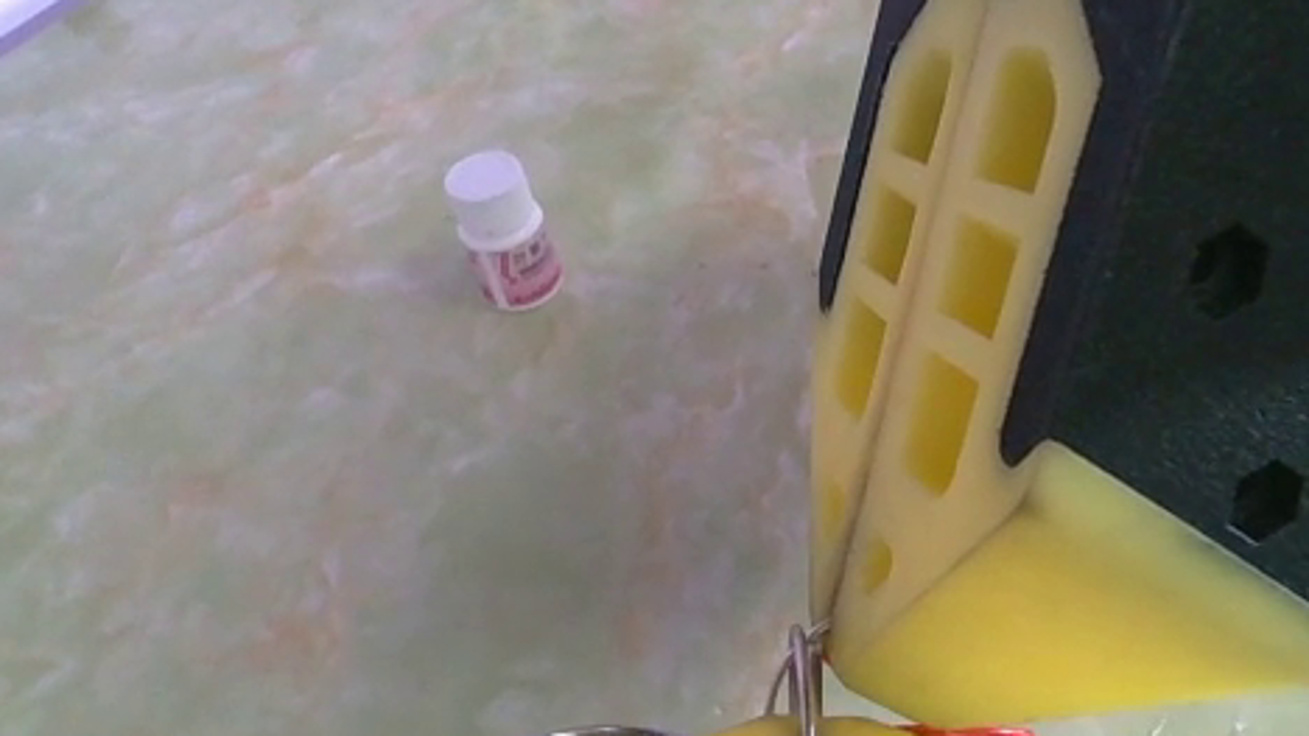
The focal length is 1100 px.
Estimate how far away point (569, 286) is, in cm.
39.3
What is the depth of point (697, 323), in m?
0.38
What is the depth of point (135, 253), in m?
0.42
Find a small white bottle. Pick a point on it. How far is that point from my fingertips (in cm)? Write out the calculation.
Where the fingertips would meet: pixel (812, 706), depth: about 9.5 cm
Small white bottle: pixel (499, 216), depth: about 35.7 cm
Forward = object depth - fingertip depth = 35.7 - 9.5 = 26.2 cm
Right of the fingertips: about -9.9 cm
Down from the fingertips: about -7.7 cm
Distance = sqrt(forward^2 + right^2 + down^2) = sqrt(26.2^2 + (-9.9)^2 + (-7.7)^2) = 29.0 cm
